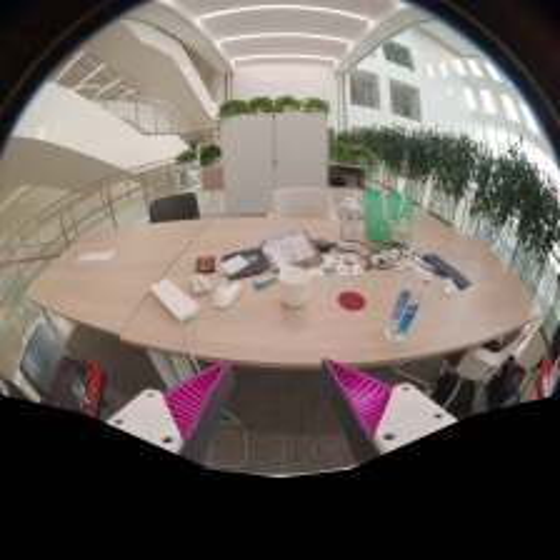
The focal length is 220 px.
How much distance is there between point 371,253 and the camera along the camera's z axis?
91.8 cm

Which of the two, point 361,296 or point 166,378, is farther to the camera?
point 166,378

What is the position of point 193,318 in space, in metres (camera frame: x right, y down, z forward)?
(-0.254, 0.116, 0.591)

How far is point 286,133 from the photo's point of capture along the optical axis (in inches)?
104.92

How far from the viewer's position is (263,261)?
859 mm

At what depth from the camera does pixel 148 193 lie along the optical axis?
12.476 ft

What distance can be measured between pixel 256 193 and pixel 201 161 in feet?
3.564

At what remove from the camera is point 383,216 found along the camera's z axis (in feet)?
3.122

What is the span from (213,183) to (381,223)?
9.918 feet

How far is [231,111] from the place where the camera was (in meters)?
2.476

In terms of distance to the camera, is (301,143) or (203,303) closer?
(203,303)

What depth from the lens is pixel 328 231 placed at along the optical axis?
115.0cm

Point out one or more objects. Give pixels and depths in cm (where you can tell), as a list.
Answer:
- table [151, 281]
- white cup [296, 288]: 61.0 cm

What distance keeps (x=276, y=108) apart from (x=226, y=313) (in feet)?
10.632

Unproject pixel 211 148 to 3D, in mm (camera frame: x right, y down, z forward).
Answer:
(-1110, -2057, 2881)

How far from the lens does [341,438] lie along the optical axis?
39.22 inches

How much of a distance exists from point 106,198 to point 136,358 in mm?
2974

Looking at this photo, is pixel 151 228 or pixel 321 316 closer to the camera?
pixel 321 316
